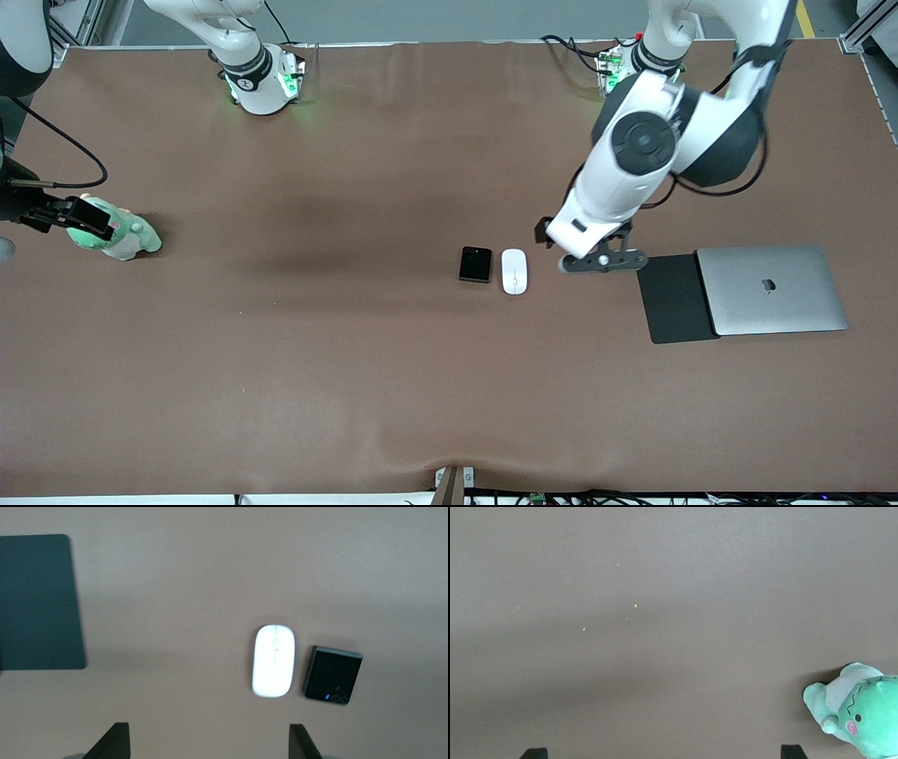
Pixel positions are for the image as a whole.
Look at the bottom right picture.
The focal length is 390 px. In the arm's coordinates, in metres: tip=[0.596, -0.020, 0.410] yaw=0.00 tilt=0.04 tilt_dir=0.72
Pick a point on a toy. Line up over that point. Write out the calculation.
Toy: pixel (879, 717)
Spot straight below the gripper: (673, 626)
Gap right in the picture ≈ 0.223 m
Gap up in the picture ≈ -0.084 m
Picture right, in the arm's axes = (cos(yaw), sin(yaw)) = (cos(0.00), sin(0.00)) = (1.000, 0.000)
Picture up, in the arm's axes = (-sin(yaw), cos(yaw)) = (0.000, 1.000)
Move = gap right × picture right + gap up × picture up = 0.223 × (1.000, 0.000) + (-0.084) × (0.000, 1.000) = (0.223, -0.084) m
Target = tip + move = (0.596, -0.020) + (0.223, -0.084) = (0.819, -0.104) m
Distance to move = √(0.223² + (-0.084)²) = 0.238 m
Lined up before the move (within 0.02 m)? 0.238 ≥ 0.02, so no
